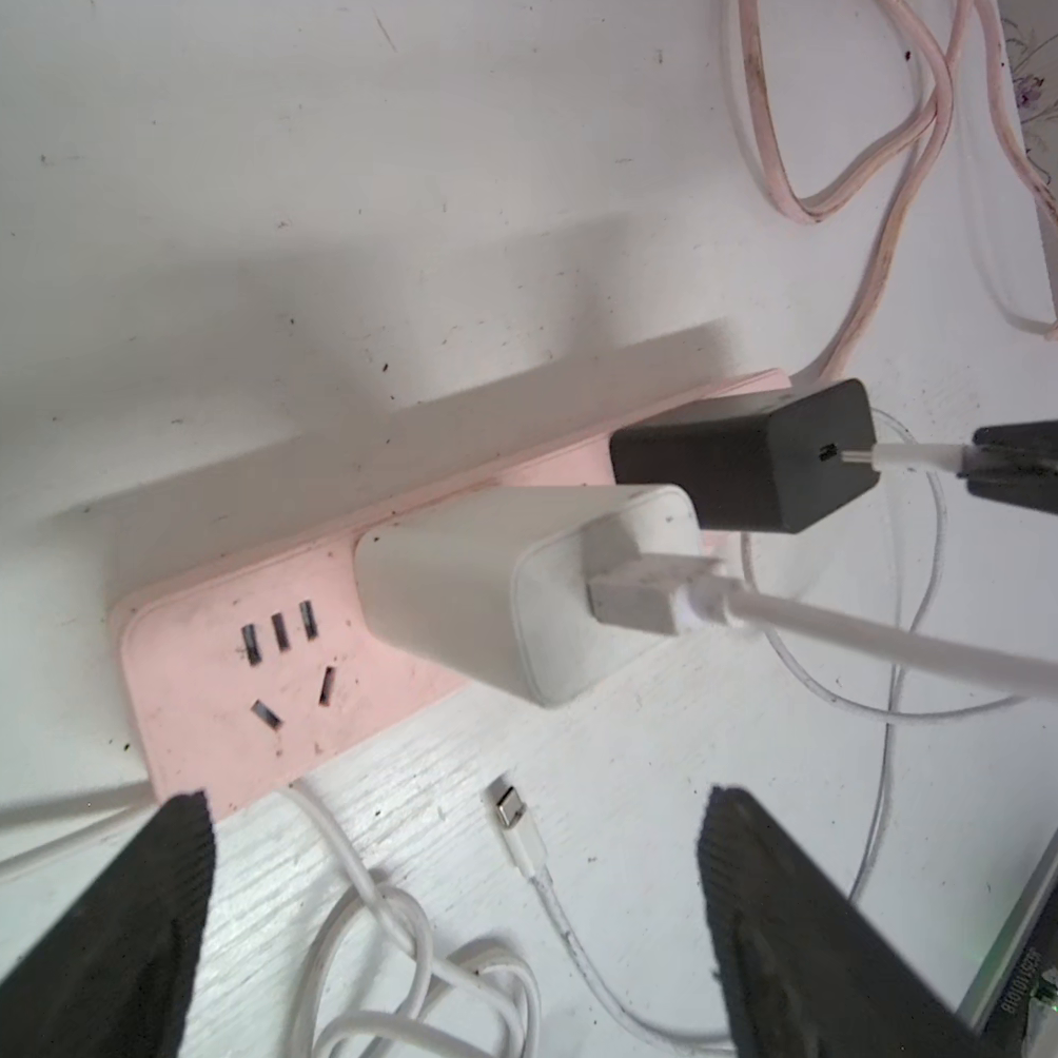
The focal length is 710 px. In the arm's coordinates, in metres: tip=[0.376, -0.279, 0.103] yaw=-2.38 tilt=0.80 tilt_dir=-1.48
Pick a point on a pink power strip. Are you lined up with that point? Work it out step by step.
Pink power strip: at (259, 676)
Spot straight below the gripper: (297, 718)
Gap right in the image ≈ -0.009 m
Gap up in the image ≈ 0.010 m
Image right, in the arm's axes = (cos(yaw), sin(yaw)) = (cos(-2.38), sin(-2.38)) = (-0.724, -0.690)
Image up, in the arm's axes = (-sin(yaw), cos(yaw)) = (0.690, -0.724)
Move = gap right · image right + gap up · image up = -0.009 · (-0.724, -0.690) + 0.010 · (0.690, -0.724) = (0.013, -0.001) m
Target = tip + move = (0.376, -0.279) + (0.013, -0.001) = (0.389, -0.280) m
Distance to move = √(0.013² + (-0.001)²) = 0.013 m
Lined up (within 0.02 m)? 0.013 < 0.02, so yes
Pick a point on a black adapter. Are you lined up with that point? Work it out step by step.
Black adapter: at (751, 451)
Spot straight below the gripper: (297, 718)
Gap right in the image ≈ 0.092 m
Gap up in the image ≈ 0.053 m
Image right, in the arm's axes = (cos(yaw), sin(yaw)) = (cos(-2.38), sin(-2.38)) = (-0.724, -0.690)
Image up, in the arm's axes = (-sin(yaw), cos(yaw)) = (0.690, -0.724)
Move = gap right · image right + gap up · image up = 0.092 · (-0.724, -0.690) + 0.053 · (0.690, -0.724) = (-0.030, -0.102) m
Target = tip + move = (0.376, -0.279) + (-0.030, -0.102) = (0.346, -0.381) m
Distance to move = √((-0.030)² + (-0.102)²) = 0.106 m
Lined up (within 0.02 m)? 0.106 ≥ 0.02, so no
